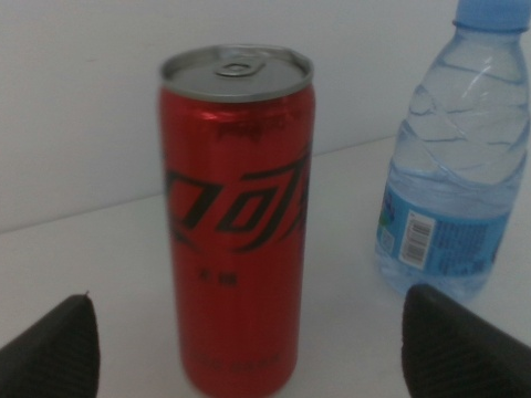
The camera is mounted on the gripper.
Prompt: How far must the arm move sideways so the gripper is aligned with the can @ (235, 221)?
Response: Left by 3 millimeters.

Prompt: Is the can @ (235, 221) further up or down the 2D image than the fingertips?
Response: Up.

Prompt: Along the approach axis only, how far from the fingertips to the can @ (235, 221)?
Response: 52 millimeters.

